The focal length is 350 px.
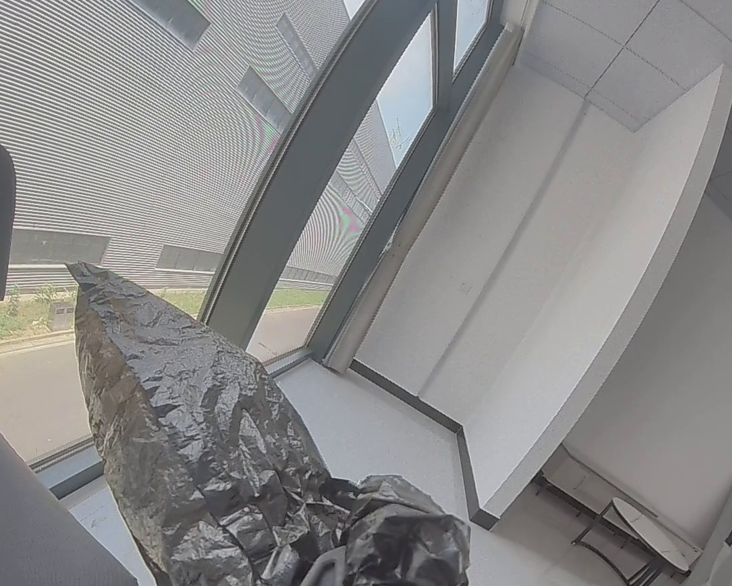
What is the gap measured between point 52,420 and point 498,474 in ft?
6.258

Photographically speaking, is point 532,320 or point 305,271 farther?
point 532,320

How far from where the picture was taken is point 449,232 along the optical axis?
2.778m

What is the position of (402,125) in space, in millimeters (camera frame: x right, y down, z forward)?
(224, -1020, 2108)

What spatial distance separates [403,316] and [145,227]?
7.454ft

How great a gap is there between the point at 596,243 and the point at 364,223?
1634 millimetres

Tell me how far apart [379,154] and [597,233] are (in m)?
1.675

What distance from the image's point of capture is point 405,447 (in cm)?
198.9

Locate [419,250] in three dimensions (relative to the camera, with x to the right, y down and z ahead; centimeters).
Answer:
(41.8, -33.6, 281.1)

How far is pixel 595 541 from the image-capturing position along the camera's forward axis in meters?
1.985

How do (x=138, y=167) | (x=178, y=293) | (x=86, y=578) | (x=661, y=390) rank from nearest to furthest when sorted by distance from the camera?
(x=86, y=578) → (x=138, y=167) → (x=178, y=293) → (x=661, y=390)

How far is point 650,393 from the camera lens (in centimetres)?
227.6

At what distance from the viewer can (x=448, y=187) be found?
9.077 feet

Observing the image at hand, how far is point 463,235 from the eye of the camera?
2.764 m

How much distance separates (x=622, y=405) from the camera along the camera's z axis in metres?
2.319

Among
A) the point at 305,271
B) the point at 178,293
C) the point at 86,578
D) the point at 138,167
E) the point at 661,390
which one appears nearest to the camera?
the point at 86,578

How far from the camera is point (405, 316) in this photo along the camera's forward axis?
2.840m

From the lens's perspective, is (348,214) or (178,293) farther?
(348,214)

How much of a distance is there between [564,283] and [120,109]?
2.744m

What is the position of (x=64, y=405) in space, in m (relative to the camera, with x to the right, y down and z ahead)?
(-0.756, 0.244, 0.666)

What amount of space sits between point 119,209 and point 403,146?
2.043 metres

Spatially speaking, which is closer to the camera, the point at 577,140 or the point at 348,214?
the point at 348,214

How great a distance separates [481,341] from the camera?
276.3 centimetres
